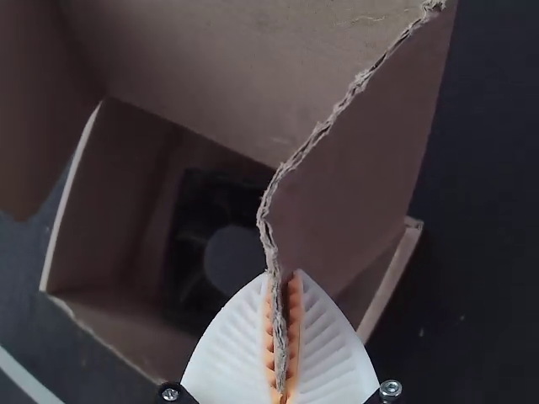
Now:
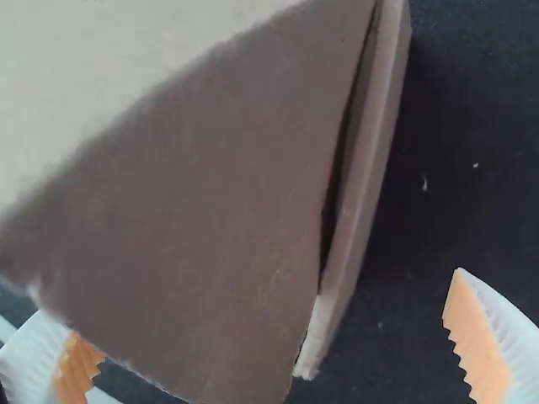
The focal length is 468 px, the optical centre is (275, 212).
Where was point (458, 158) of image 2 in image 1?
[448, 313]
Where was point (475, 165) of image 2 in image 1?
[461, 318]
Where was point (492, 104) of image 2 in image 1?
[480, 271]
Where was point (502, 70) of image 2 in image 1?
[493, 243]
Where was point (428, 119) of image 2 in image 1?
[428, 284]
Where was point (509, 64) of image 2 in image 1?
[500, 237]
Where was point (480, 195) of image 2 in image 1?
[462, 341]
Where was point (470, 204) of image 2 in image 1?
[454, 347]
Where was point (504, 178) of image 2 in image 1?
[483, 328]
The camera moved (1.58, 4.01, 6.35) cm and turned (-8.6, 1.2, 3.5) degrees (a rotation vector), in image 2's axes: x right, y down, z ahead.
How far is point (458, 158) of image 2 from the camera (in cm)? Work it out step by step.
Same point in image 1: (448, 313)
Lens distortion: too large to triangulate
Depth by eye ~ 19.7 cm
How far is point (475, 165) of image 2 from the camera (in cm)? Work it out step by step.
Same point in image 1: (461, 318)
Lens distortion: too large to triangulate
Depth by eye ~ 19.4 cm
